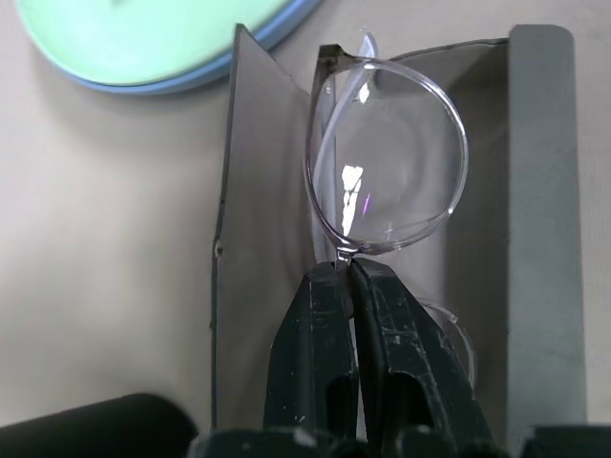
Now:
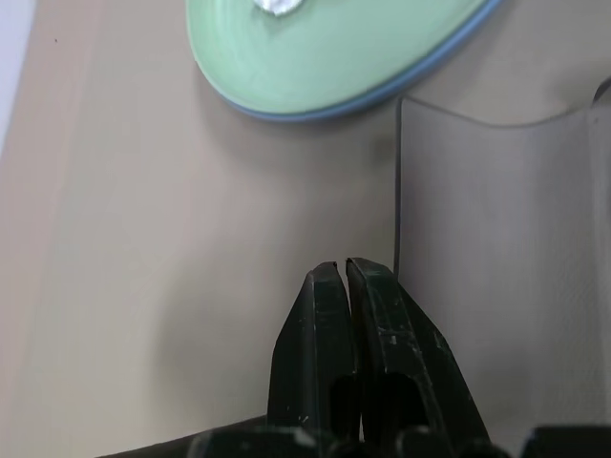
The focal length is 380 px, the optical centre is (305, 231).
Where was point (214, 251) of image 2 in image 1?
[60, 238]
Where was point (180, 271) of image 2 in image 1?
[23, 262]
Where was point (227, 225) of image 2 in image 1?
[75, 210]
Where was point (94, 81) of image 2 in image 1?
out of view
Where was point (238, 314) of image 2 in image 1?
[86, 303]
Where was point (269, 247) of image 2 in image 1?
[119, 231]
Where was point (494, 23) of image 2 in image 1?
[321, 20]
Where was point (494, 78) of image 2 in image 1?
hidden
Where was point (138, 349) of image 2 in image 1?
out of view
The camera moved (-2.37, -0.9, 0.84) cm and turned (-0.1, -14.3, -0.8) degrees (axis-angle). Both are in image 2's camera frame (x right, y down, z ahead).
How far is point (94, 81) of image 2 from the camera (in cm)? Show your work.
Same point in image 1: out of view, so can't triangulate
Depth ≈ 31.1 cm
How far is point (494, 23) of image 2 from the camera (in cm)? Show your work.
Same point in image 1: (321, 20)
Lens distortion: small
Without the rotation = (321, 20) rotated by (0.1, 14.3, 0.8) degrees = (422, 11)
Shift in x = 422 − 494 = -72 px
Pixels from centre = 422 − 305 = 117 px
Depth = (focal length × move right − pixels from centre × move ahead) ÷ shift = (380 × (-2.37) − 117 × 0.84) ÷ (-72) = (-900.6 − 98.28) ÷ (-72) = -998.88 ÷ (-72) = 13.9 cm
